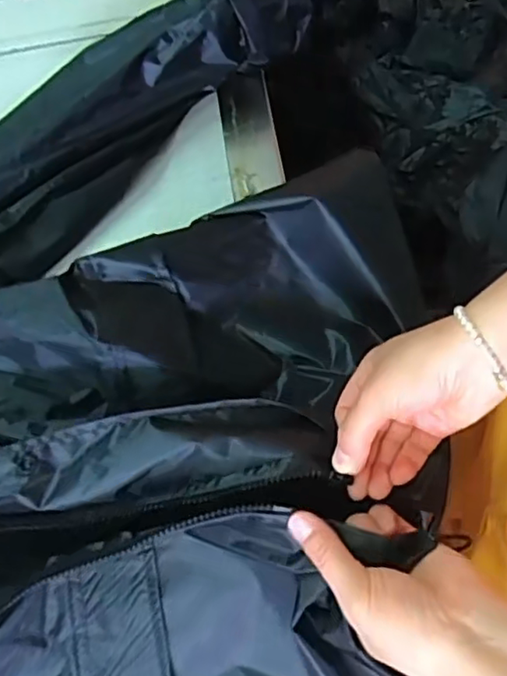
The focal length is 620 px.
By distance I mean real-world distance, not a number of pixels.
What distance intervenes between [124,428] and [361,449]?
15.3 centimetres

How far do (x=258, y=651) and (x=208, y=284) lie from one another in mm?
247

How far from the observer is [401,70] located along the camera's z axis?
98.9 centimetres

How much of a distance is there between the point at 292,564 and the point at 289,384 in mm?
133

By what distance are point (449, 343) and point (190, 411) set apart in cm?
17.4

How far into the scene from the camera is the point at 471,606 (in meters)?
0.315

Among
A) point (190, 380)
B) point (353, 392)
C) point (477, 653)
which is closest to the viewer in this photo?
point (477, 653)

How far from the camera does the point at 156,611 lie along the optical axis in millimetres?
418

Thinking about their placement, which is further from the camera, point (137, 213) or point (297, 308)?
point (137, 213)

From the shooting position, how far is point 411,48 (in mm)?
977

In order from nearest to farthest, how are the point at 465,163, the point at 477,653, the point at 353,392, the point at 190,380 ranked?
the point at 477,653 → the point at 353,392 → the point at 190,380 → the point at 465,163

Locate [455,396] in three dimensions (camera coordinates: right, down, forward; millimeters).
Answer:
(113, 32, 343)

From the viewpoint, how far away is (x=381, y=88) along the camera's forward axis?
0.995 m

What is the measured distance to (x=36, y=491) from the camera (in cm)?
40.5

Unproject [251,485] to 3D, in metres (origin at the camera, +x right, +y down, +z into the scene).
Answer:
(0.000, 0.087, 0.382)

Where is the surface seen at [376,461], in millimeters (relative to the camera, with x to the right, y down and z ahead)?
(77, 75, 388)

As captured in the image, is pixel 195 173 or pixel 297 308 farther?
pixel 195 173

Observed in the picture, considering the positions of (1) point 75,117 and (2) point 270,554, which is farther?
(1) point 75,117

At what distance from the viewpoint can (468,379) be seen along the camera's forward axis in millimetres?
331

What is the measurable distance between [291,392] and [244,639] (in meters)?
0.160

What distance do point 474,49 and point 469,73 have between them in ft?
0.124

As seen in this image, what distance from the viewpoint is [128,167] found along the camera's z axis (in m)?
0.582

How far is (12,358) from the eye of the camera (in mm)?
451
